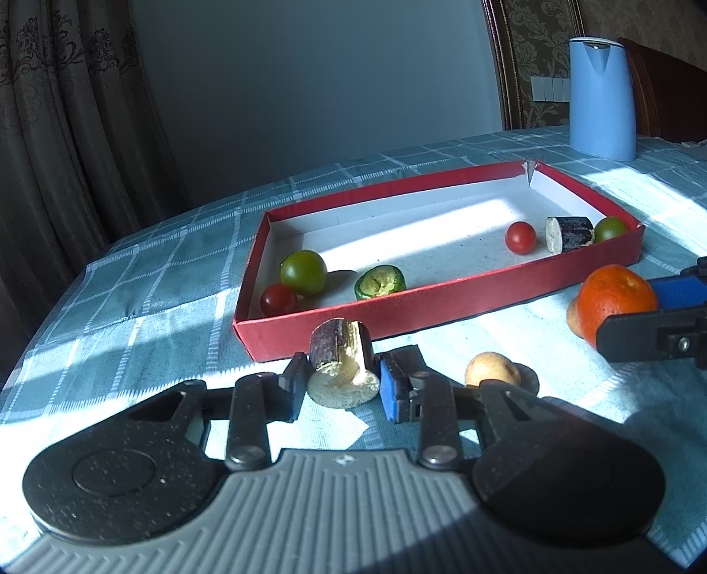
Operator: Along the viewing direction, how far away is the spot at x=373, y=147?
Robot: 109.7 centimeters
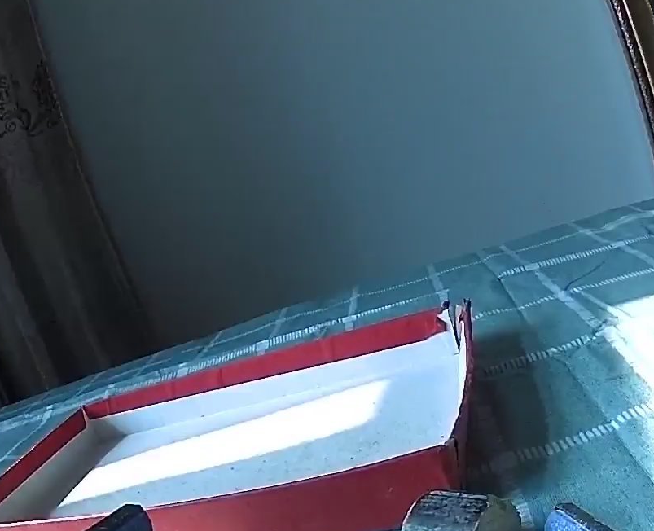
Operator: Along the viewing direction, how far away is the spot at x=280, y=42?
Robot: 122.5 centimeters
